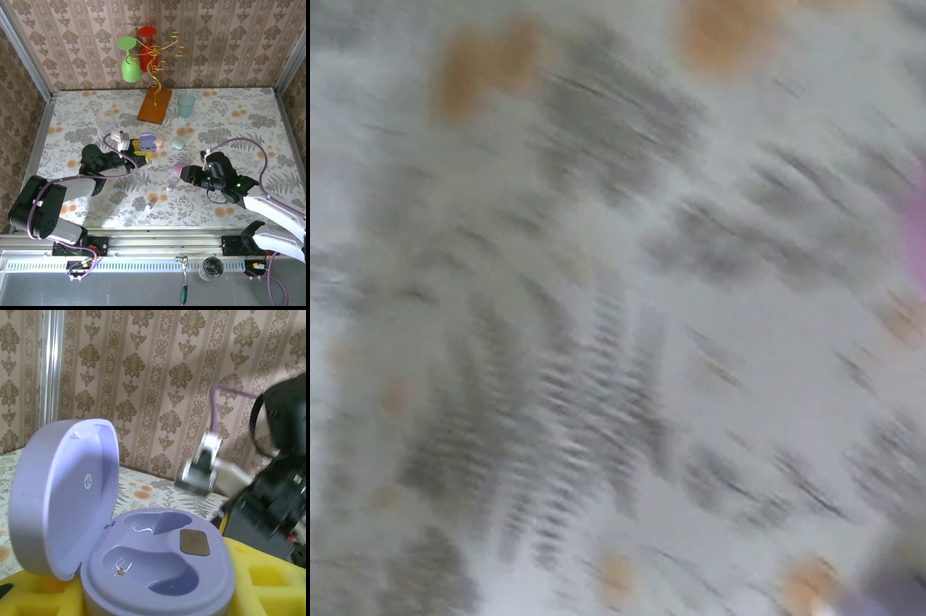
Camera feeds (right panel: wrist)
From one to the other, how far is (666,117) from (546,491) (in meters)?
0.12

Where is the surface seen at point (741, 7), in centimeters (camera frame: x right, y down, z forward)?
(3.5, -8.4, 25.8)

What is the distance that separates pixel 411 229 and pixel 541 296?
0.331 ft

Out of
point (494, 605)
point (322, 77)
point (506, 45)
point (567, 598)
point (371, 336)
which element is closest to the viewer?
point (567, 598)

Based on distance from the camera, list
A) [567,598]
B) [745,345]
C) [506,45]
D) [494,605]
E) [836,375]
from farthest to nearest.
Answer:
[506,45], [494,605], [567,598], [745,345], [836,375]

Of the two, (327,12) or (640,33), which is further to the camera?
(327,12)

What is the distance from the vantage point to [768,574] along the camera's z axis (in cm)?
22.4

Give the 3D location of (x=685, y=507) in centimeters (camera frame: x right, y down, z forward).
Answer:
(1.9, 5.6, 25.0)

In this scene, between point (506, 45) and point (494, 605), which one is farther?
point (506, 45)

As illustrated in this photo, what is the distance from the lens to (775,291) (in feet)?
0.77

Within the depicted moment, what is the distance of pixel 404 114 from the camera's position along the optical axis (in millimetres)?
409

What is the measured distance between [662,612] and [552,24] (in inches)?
8.00

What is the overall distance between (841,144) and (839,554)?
100 millimetres

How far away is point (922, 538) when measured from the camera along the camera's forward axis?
0.19m

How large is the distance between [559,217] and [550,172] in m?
0.02

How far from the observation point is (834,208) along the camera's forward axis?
0.733ft

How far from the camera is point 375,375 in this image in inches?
15.81

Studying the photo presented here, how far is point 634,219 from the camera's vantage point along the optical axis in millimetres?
283

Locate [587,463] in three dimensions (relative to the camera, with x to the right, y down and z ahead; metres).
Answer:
(-0.009, 0.049, 0.285)

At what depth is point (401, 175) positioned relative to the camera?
40.5cm

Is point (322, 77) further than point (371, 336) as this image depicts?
Yes

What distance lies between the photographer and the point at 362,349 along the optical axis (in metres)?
0.41

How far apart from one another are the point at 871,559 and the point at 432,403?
20.8 centimetres
